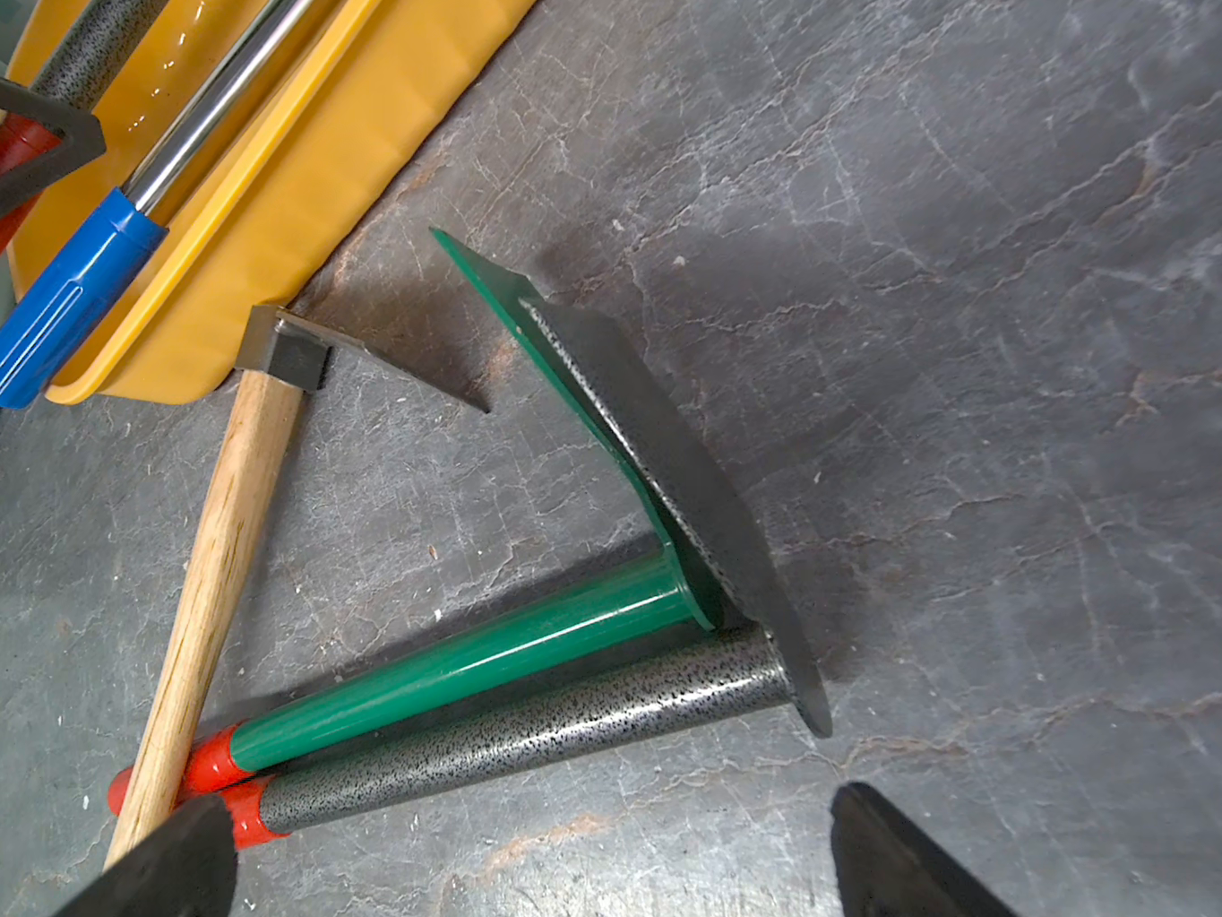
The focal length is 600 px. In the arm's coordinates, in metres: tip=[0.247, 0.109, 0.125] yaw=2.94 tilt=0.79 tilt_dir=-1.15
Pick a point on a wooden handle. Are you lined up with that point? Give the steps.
Wooden handle: at (263, 415)
Where the gripper would land if lowered vertically: (691, 738)
Gap right in the picture ≈ -0.192 m
Gap up in the picture ≈ 0.114 m
Picture right, in the arm's axes = (cos(yaw), sin(yaw)) = (cos(2.94), sin(2.94)) = (-0.980, 0.200)
Picture up, in the arm's axes = (-sin(yaw), cos(yaw)) = (-0.200, -0.980)
Move = gap right × picture right + gap up × picture up = -0.192 × (-0.980, 0.200) + 0.114 × (-0.200, -0.980) = (0.165, -0.150) m
New position = tip + move = (0.247, 0.109) + (0.165, -0.150) = (0.412, -0.041) m
Distance to move = √(0.165² + (-0.150)²) = 0.223 m
Lined up (within 0.02 m)? 0.223 ≥ 0.02, so no
